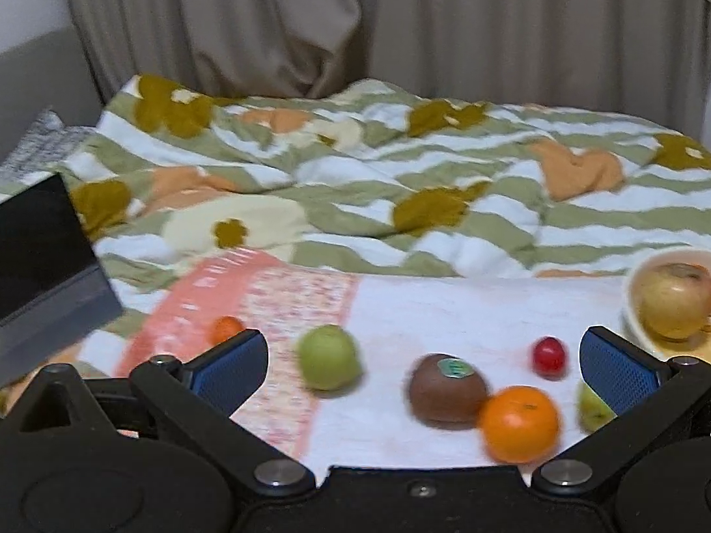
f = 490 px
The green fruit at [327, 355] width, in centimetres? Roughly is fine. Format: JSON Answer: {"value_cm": 5}
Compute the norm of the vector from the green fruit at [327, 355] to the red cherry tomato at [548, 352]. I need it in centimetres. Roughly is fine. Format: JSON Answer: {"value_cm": 17}
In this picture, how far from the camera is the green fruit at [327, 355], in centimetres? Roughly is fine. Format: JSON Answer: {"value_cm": 36}
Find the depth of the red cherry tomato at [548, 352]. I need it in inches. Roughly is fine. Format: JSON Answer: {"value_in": 15}
